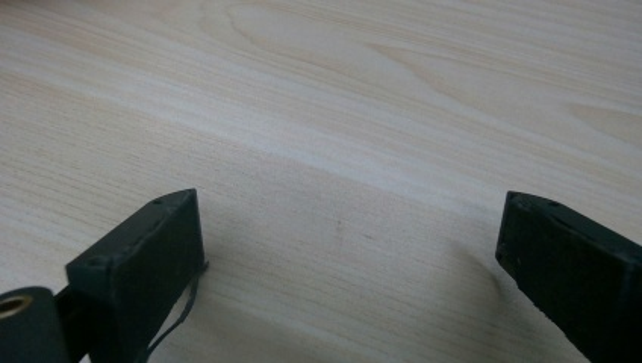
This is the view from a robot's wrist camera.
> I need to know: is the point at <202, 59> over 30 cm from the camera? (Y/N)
N
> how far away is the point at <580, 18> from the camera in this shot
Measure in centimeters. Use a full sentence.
From the viewpoint of this photo, the point at <580, 18> is 16.7 cm away.
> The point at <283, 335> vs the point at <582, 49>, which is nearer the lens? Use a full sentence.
Of the point at <283, 335> and the point at <582, 49>, the shallower in depth is the point at <283, 335>.
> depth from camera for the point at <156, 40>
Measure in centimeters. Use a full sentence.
The depth of the point at <156, 40> is 14.4 cm.
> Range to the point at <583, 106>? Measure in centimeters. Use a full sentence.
The point at <583, 106> has a depth from the camera of 13.7 cm.
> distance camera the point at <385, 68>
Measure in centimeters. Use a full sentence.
The point at <385, 68> has a depth from the camera of 14.2 cm.
